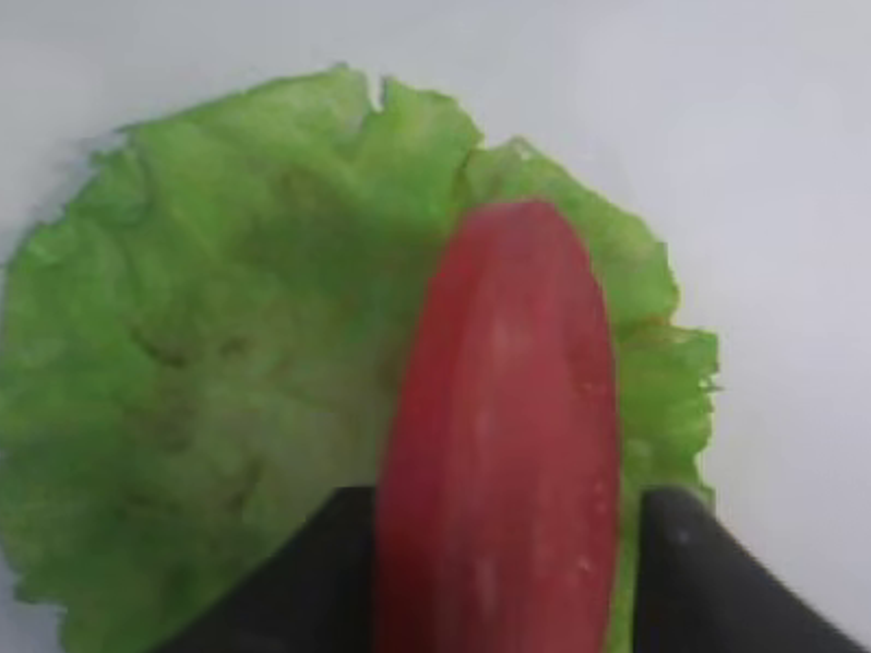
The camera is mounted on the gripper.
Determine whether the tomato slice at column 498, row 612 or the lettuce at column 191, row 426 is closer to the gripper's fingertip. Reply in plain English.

Of the tomato slice at column 498, row 612 and the lettuce at column 191, row 426, the one closer to the gripper's fingertips is the tomato slice.

